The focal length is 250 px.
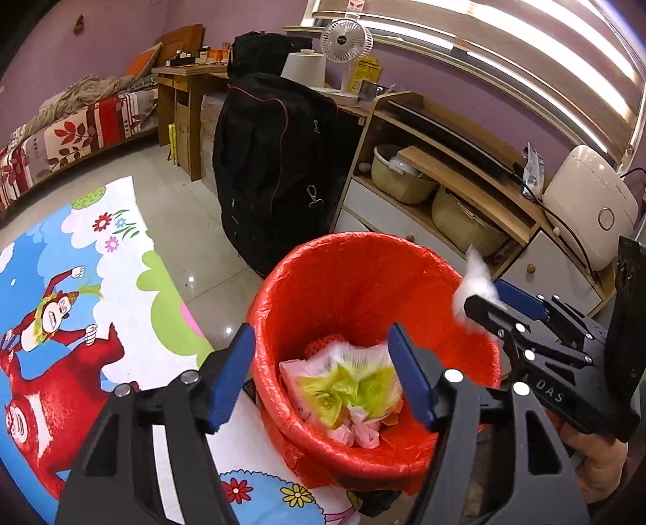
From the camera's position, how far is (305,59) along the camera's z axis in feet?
2.02

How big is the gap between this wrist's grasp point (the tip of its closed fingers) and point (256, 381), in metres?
0.08

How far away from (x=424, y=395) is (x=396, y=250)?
24.5cm

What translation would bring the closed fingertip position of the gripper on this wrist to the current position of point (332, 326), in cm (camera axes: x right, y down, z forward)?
(1.6, 6.0, 25.0)

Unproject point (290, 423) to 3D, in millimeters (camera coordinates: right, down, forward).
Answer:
(-21, 107, 144)

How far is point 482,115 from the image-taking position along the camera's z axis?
1.856 feet

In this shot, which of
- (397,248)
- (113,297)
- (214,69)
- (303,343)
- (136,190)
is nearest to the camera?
(113,297)

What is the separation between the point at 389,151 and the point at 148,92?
1956 mm

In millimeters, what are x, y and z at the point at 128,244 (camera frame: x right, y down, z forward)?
(-247, -27, 247)

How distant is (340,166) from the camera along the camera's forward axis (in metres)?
0.71

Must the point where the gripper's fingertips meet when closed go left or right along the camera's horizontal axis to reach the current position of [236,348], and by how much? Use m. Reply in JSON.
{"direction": "left", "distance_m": 0.034}

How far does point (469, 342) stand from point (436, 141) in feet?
1.50

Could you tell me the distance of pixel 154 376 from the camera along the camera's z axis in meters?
0.17

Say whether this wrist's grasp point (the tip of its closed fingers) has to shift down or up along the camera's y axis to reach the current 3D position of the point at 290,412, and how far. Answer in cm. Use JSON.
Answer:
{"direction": "down", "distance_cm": 6.7}

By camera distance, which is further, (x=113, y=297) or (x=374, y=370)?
(x=374, y=370)

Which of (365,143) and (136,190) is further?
(136,190)

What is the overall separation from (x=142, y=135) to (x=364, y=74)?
5.918ft

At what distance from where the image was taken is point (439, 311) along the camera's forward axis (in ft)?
0.99

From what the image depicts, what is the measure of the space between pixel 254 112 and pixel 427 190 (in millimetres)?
520

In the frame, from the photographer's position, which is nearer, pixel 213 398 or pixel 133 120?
pixel 213 398

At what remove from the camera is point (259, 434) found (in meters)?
0.16

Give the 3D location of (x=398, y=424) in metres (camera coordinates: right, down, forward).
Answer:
(0.112, 0.233, 0.299)

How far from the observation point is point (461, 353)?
262 mm

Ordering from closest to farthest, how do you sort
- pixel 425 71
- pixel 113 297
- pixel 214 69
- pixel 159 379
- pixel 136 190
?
pixel 159 379
pixel 113 297
pixel 425 71
pixel 214 69
pixel 136 190

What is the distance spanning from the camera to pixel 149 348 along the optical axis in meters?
0.18

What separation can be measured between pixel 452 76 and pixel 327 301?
0.83 meters

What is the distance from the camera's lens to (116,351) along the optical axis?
0.16m
